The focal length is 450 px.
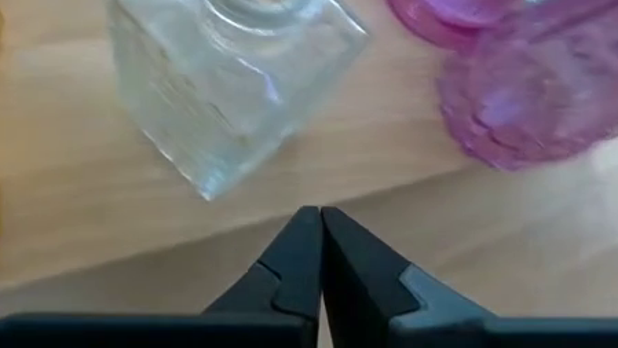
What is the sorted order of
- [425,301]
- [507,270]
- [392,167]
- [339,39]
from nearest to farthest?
1. [425,301]
2. [339,39]
3. [392,167]
4. [507,270]

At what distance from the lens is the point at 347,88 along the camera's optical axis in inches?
7.87

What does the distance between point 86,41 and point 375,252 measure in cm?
14.7

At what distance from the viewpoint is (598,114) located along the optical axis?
0.170 meters

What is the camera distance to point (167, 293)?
194 mm

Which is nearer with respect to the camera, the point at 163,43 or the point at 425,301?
the point at 425,301

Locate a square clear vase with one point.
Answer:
(233,51)

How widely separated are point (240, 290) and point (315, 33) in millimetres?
76

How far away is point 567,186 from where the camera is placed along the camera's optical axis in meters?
0.285

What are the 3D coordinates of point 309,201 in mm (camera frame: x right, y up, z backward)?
(0, -11, -180)

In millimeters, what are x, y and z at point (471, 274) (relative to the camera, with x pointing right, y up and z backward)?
(86, -53, -246)

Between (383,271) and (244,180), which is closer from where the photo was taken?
(383,271)

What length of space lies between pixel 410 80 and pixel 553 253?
0.141 meters

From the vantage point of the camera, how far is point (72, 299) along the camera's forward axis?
7.17 inches

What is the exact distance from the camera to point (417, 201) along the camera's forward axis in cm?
24.7

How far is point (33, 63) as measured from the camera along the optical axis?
15.8 cm

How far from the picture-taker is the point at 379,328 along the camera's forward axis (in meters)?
0.064

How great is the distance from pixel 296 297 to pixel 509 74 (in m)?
0.151
